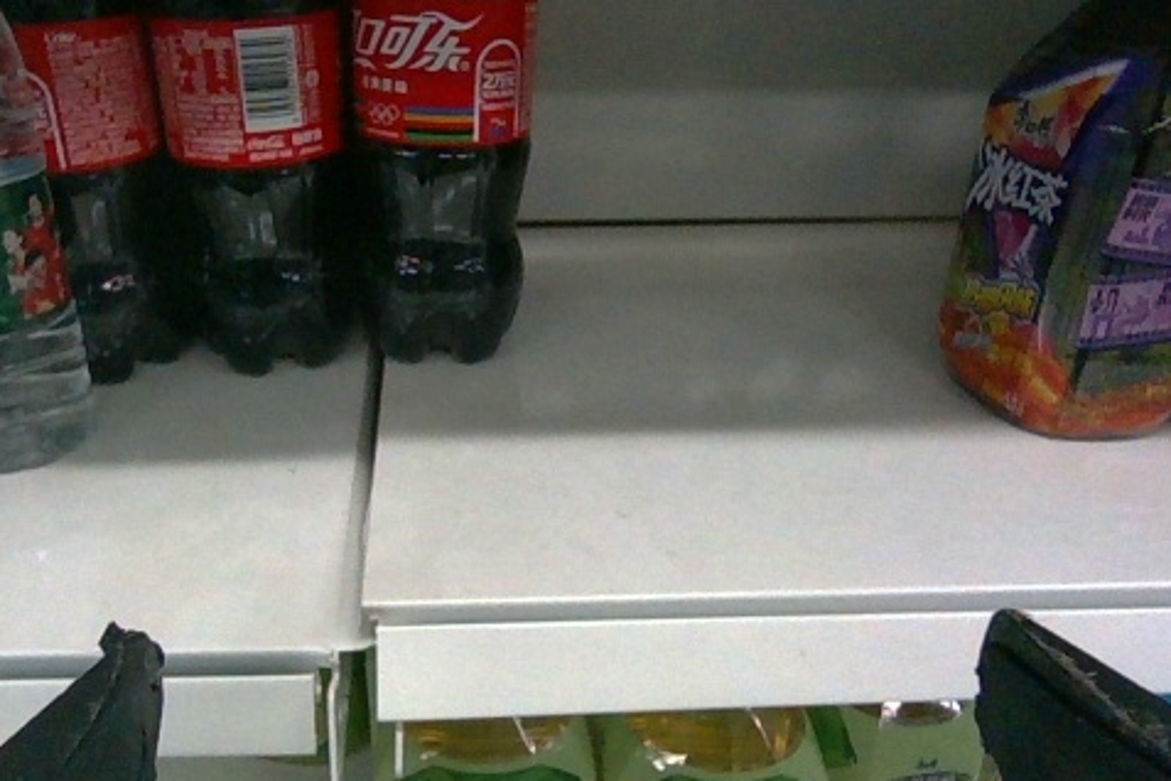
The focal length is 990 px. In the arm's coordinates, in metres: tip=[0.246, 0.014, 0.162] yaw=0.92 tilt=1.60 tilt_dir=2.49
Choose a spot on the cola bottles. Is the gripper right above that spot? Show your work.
Cola bottles: at (438, 128)
Going straight down, the gripper lands: below the image
Error right in the image ≈ -0.027 m
Error up in the image ≈ 0.330 m
Image right, in the arm's axes = (cos(yaw), sin(yaw)) = (cos(0.92), sin(0.92)) = (0.606, 0.796)
Image up, in the arm's axes = (-sin(yaw), cos(yaw)) = (-0.796, 0.606)
Move = error right × image right + error up × image up = -0.027 × (0.606, 0.796) + 0.330 × (-0.796, 0.606) = (-0.279, 0.178) m
Target = tip + move = (0.246, 0.014) + (-0.279, 0.178) = (-0.033, 0.192) m
Distance to move = √((-0.279)² + 0.178²) = 0.331 m
Lined up (within 0.02 m)? 0.331 ≥ 0.02, so no
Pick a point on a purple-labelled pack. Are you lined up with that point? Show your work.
Purple-labelled pack: at (1101, 214)
Going straight down, the gripper lands: below the image
Error right in the image ≈ 0.213 m
Error up in the image ≈ 0.274 m
Image right, in the arm's axes = (cos(yaw), sin(yaw)) = (cos(0.92), sin(0.92)) = (0.606, 0.796)
Image up, in the arm's axes = (-sin(yaw), cos(yaw)) = (-0.796, 0.606)
Move = error right × image right + error up × image up = 0.213 × (0.606, 0.796) + 0.274 × (-0.796, 0.606) = (-0.089, 0.336) m
Target = tip + move = (0.246, 0.014) + (-0.089, 0.336) = (0.157, 0.350) m
Distance to move = √((-0.089)² + 0.336²) = 0.348 m
Lined up (within 0.02 m)? 0.348 ≥ 0.02, so no
